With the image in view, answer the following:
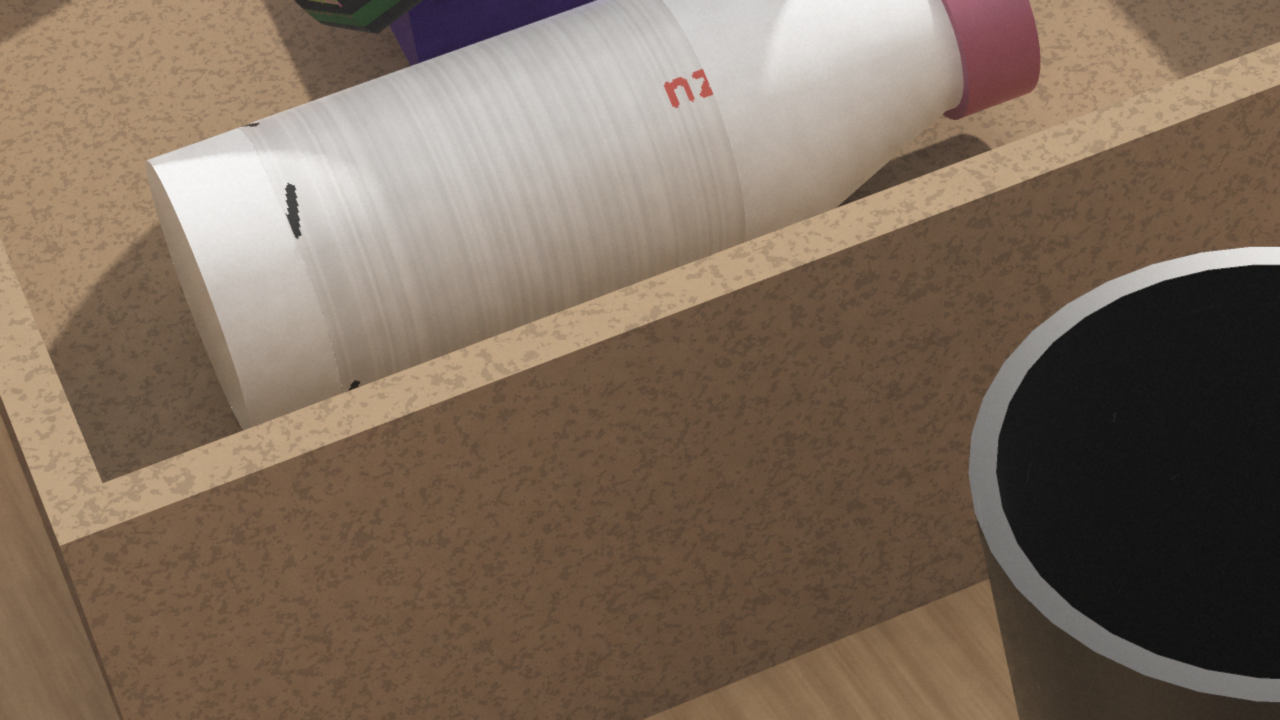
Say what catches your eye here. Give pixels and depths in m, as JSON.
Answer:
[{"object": "bottle", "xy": [550, 173], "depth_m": 0.474}]

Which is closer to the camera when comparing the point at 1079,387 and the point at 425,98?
the point at 1079,387

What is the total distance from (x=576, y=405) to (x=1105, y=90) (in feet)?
0.539

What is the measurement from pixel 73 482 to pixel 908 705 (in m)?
0.127

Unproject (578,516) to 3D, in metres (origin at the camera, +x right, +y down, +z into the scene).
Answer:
(-0.008, 0.021, 0.417)

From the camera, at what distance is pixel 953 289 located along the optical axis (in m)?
0.418

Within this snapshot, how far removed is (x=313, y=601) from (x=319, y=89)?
0.171 meters

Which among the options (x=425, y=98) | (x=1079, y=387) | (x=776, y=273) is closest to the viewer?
(x=1079, y=387)

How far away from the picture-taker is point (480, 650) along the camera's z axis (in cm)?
42.6

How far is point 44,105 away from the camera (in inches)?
22.18

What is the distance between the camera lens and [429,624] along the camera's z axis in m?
0.419

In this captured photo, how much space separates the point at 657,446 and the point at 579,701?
4.7 centimetres

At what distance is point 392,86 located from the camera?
482 mm

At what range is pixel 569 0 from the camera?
0.550 m

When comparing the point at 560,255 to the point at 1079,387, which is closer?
the point at 1079,387

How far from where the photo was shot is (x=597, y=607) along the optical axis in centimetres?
43.0

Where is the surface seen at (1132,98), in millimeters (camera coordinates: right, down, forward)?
(67, -35, 419)

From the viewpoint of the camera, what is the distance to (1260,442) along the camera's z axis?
14.73 inches
